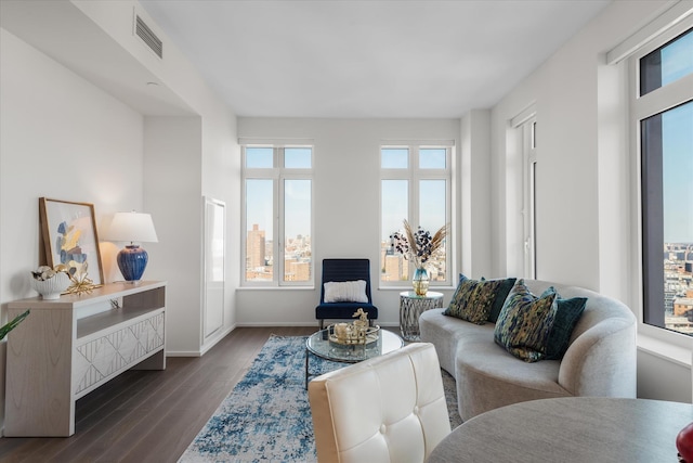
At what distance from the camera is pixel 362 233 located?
4.93 meters

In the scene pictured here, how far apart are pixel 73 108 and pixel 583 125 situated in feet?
12.8

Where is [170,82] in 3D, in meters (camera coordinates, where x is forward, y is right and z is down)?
(3.06, -1.46, -1.23)

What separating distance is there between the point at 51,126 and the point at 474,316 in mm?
3542

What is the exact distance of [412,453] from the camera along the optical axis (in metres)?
0.92

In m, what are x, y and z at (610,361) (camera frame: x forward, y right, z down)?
(1.90, 1.36, 0.67)

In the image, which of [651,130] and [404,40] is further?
[404,40]

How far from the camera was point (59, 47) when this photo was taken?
7.91ft

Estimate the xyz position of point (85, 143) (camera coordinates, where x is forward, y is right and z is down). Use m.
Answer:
(2.93, -2.07, -0.69)

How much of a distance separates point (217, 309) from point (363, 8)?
10.9 feet

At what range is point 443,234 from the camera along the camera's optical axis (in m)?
4.37

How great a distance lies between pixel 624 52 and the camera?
252cm

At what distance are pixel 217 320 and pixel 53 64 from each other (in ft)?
9.11

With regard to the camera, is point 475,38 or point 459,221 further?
point 459,221

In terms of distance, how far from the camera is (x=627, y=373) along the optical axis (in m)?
1.98

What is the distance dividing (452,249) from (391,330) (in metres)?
1.37

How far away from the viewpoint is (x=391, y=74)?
11.9 ft

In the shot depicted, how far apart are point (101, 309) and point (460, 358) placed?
2909mm

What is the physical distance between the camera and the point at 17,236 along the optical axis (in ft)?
7.67

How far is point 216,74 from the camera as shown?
3.66m

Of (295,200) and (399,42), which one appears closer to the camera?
(399,42)

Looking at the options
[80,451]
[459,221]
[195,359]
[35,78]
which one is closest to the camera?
[80,451]

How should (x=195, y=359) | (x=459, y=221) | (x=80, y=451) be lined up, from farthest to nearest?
1. (x=459, y=221)
2. (x=195, y=359)
3. (x=80, y=451)
